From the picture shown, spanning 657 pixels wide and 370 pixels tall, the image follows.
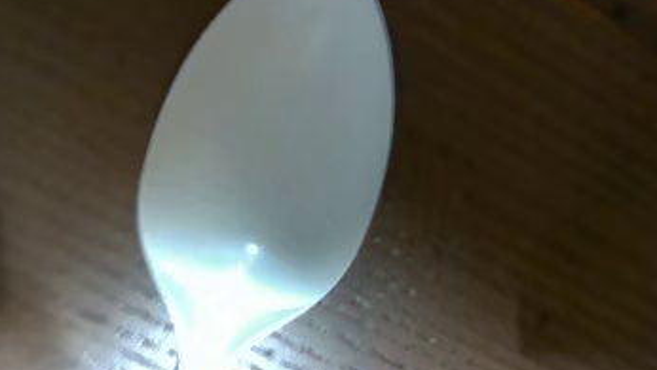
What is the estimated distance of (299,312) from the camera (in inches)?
4.37

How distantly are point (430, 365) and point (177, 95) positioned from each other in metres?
0.067

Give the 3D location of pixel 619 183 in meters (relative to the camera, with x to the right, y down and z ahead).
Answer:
(0.048, 0.000, 0.111)

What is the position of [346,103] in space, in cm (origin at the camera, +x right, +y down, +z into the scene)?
(0.3, -1.3, 10.2)

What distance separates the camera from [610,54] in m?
0.105

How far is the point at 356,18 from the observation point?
99 mm

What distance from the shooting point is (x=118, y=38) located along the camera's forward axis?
9.6 centimetres

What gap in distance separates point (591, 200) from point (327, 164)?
0.045m

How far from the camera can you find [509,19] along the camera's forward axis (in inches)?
4.02

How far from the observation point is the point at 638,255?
0.376 ft

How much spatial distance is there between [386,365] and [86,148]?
6.7cm

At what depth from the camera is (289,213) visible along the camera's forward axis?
0.346ft

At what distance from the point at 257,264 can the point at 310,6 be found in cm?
4.4

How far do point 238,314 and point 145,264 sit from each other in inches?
0.75

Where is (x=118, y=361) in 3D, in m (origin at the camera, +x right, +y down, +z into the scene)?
(-0.039, 0.033, 0.110)

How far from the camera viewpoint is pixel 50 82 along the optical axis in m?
0.096

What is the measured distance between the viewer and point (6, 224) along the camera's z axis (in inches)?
3.99

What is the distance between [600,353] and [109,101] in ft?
0.323
